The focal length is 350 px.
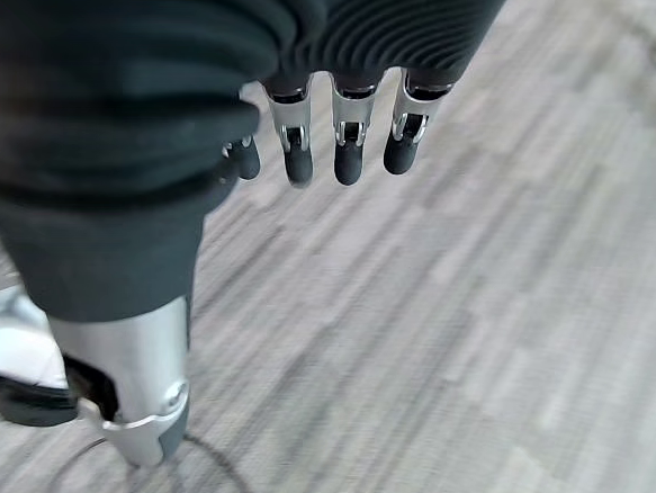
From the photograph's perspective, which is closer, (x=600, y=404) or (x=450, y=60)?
(x=450, y=60)

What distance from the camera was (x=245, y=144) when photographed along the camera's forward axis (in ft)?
0.465

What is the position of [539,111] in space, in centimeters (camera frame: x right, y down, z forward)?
(47.2, -29.9, 82.4)

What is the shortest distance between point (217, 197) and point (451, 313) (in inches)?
26.26

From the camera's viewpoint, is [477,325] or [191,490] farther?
[477,325]

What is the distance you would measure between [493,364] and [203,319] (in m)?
0.531

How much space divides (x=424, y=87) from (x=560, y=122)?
897 mm

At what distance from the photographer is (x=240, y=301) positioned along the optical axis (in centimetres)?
58.0

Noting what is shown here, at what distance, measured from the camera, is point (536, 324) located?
70.8 cm

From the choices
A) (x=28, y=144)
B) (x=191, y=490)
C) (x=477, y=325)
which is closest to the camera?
(x=28, y=144)

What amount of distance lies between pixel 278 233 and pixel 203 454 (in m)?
0.364

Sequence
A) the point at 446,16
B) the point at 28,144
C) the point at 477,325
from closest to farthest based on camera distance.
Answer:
the point at 28,144 < the point at 446,16 < the point at 477,325

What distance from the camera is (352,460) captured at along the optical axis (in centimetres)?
56.9

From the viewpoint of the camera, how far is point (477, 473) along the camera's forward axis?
0.614 metres

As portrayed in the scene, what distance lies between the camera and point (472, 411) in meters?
0.635

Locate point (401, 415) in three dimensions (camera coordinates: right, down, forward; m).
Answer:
(0.126, 0.292, 0.603)

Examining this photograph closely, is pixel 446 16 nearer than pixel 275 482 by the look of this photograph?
Yes

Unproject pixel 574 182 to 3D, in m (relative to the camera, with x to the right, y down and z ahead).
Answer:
(0.546, -0.140, 0.812)

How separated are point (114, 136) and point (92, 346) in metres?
0.038

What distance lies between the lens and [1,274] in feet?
1.578

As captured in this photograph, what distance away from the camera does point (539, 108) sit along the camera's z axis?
0.826m

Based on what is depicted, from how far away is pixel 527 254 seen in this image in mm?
739

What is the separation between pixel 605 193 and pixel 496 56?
39.3 cm
